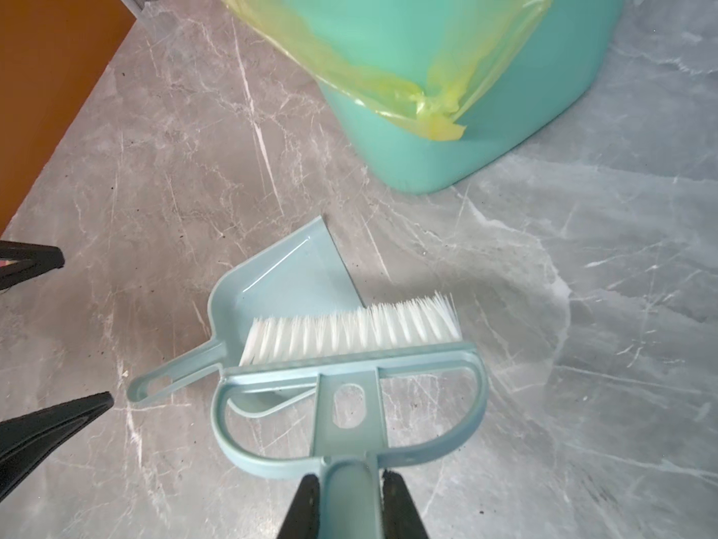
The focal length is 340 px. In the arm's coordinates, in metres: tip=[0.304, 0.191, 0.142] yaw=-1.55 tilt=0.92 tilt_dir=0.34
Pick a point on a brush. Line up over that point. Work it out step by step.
Brush: at (351, 334)
Spot straight below the gripper: (347, 490)
Offset right in the image ≈ -0.013 m
Offset up in the image ≈ 0.052 m
Image right, in the arm's axes = (cos(yaw), sin(yaw)) = (cos(-1.55), sin(-1.55)) = (0.021, -1.000)
Image up, in the arm's axes = (-sin(yaw), cos(yaw)) = (1.000, 0.021)
Move = offset right × image right + offset up × image up = -0.013 × (0.021, -1.000) + 0.052 × (1.000, 0.021) = (0.052, 0.014) m
Target = tip + move = (0.304, 0.191) + (0.052, 0.014) = (0.356, 0.205) m
Distance to move = √(0.052² + 0.014²) = 0.054 m
Lined up before moving (within 0.02 m)? 0.054 ≥ 0.02, so no
